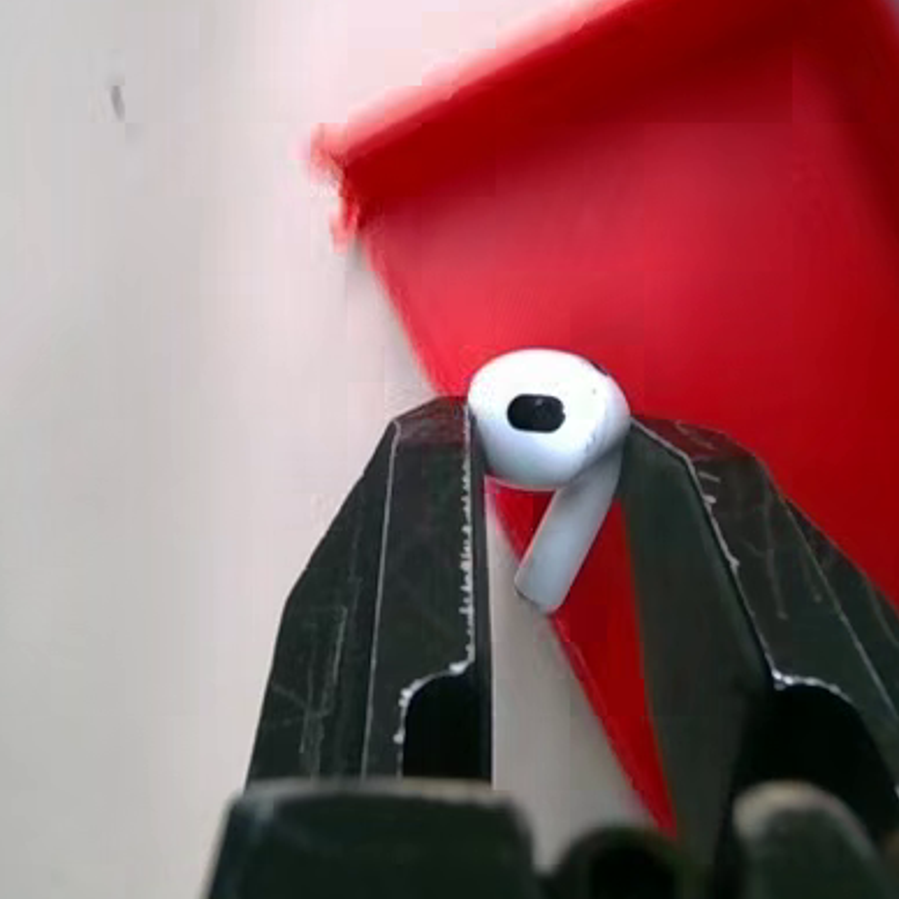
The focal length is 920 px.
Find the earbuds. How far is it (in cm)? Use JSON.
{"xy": [543, 422], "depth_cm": 9.9}
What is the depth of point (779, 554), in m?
0.071
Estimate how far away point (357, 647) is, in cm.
6.2
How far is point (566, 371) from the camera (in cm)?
10.1
